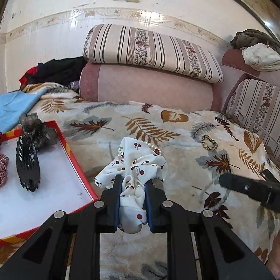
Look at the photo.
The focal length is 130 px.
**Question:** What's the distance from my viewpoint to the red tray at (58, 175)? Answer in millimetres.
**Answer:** 189 millimetres

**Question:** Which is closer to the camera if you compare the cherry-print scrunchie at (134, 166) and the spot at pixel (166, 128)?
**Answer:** The cherry-print scrunchie at (134, 166)

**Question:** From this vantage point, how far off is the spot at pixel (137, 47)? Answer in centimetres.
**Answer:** 48.9 centimetres

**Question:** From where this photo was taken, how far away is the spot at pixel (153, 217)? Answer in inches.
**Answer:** 2.7 inches

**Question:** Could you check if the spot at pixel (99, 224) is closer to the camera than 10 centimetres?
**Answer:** Yes

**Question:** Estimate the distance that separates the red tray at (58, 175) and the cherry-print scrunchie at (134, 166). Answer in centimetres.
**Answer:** 15.7 centimetres

